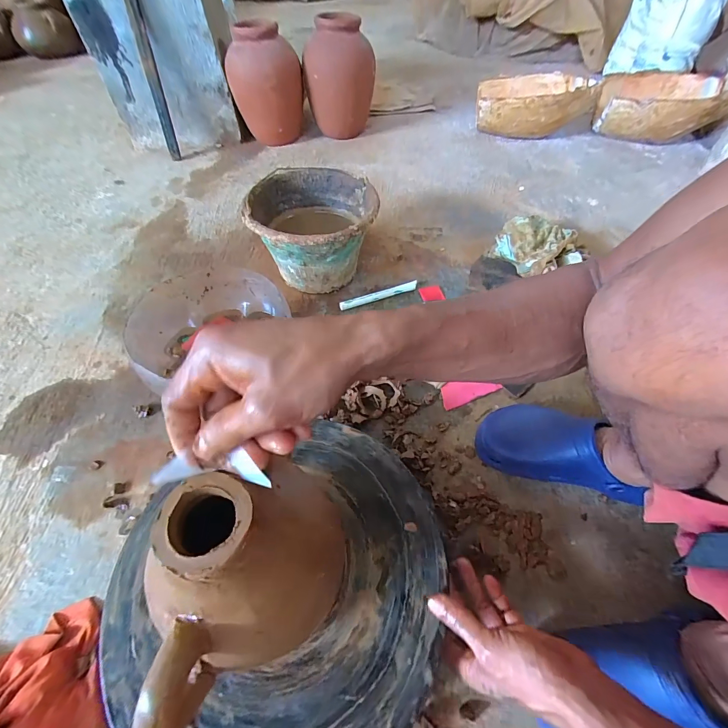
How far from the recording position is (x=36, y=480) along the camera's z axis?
1.699 feet

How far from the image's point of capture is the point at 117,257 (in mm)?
846

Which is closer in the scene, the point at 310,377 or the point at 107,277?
the point at 310,377

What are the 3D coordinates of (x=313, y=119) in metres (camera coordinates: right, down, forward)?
(-0.186, -0.891, 1.298)

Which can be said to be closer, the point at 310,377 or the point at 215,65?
the point at 310,377

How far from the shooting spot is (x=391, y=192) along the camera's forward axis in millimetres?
1002

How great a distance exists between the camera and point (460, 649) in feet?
1.142

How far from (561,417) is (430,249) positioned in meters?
0.509

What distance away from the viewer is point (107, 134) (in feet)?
4.070

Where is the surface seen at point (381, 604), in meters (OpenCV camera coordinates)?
(0.017, 0.238, 0.353)

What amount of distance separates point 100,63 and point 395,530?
152.2 centimetres

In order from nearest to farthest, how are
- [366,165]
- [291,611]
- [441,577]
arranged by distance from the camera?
[291,611] → [441,577] → [366,165]

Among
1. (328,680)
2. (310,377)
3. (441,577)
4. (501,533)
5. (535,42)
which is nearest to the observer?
(310,377)

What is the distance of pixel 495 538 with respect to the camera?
47.0cm

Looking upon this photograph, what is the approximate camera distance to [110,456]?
0.538m

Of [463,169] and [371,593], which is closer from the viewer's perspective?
[371,593]

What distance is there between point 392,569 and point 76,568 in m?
0.404

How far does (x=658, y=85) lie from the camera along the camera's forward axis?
1.097 m

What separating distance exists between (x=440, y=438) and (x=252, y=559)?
37.7 centimetres

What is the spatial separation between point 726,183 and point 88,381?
32.36 inches

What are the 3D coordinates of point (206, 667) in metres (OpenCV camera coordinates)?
(-0.106, 0.203, 0.238)

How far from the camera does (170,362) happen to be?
613mm

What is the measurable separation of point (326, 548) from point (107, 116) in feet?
5.520
